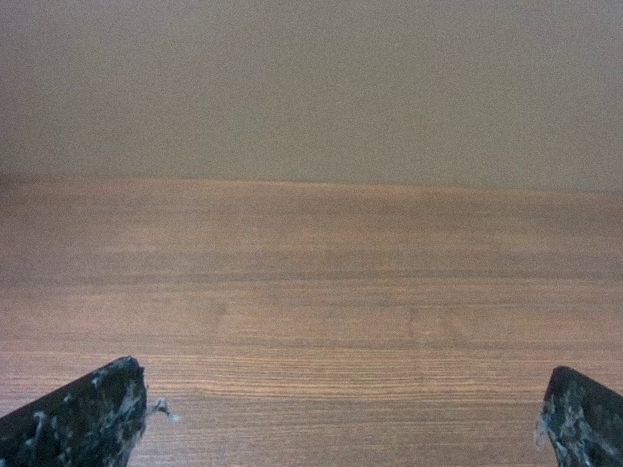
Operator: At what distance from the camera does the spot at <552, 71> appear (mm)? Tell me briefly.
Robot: It's roughly 528 millimetres from the lens.
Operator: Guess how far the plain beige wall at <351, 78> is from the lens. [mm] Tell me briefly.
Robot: The depth is 556 millimetres.
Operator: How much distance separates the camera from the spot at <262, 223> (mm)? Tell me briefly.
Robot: It's 518 millimetres away.
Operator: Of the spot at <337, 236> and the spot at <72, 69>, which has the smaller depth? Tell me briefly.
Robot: The nearer one is the spot at <337, 236>.
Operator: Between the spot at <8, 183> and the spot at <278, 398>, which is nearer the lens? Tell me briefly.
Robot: the spot at <278, 398>
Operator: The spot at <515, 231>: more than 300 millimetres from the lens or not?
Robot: yep
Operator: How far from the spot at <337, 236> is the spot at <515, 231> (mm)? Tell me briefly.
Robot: 223 millimetres
